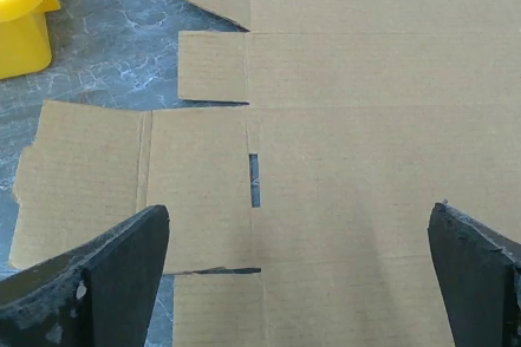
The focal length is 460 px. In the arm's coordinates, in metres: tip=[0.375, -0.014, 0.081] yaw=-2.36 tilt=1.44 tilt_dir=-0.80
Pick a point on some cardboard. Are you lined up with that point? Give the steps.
Cardboard: pixel (389, 76)
Spot straight below the gripper: (284, 283)
Gap right in the picture ≈ 0.060 m
Gap up in the picture ≈ 0.123 m
Picture right, in the arm's axes = (cos(yaw), sin(yaw)) = (cos(-2.36), sin(-2.36)) = (-0.710, -0.704)
Picture up, in the arm's axes = (-sin(yaw), cos(yaw)) = (0.704, -0.710)
Move = gap right × picture right + gap up × picture up = 0.060 × (-0.710, -0.704) + 0.123 × (0.704, -0.710) = (0.044, -0.130) m
New position = tip + move = (0.375, -0.014) + (0.044, -0.130) = (0.419, -0.144) m
Length of the move = √(0.044² + (-0.130)²) = 0.137 m
Lined up (within 0.02 m)? 0.137 ≥ 0.02, so no
